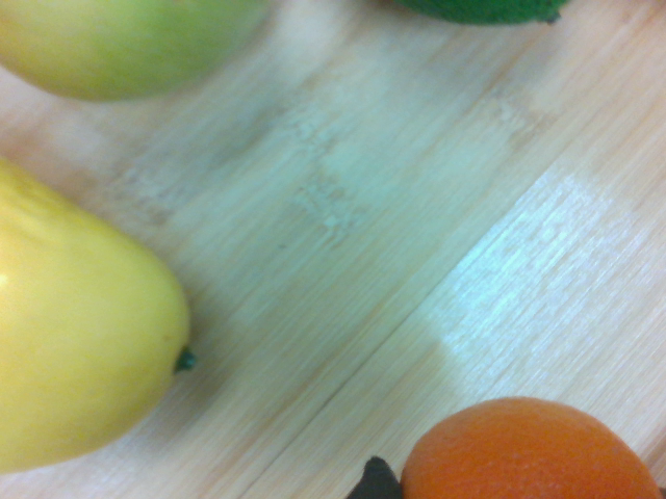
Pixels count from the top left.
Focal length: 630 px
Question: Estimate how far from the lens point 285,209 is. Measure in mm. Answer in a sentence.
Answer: Measured from the camera, point 285,209 is 213 mm away.

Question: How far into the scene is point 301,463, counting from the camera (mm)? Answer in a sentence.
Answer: Point 301,463 appears at a camera distance of 213 mm.

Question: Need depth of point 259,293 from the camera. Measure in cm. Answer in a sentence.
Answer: Measured from the camera, point 259,293 is 21.2 cm away.

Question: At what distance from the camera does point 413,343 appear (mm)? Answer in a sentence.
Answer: Along the camera's viewing axis, point 413,343 is 219 mm out.

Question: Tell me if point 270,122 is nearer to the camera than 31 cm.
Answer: yes

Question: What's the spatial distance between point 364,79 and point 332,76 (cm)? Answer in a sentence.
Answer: Point 332,76 lies at a distance from point 364,79 of about 1.1 cm.

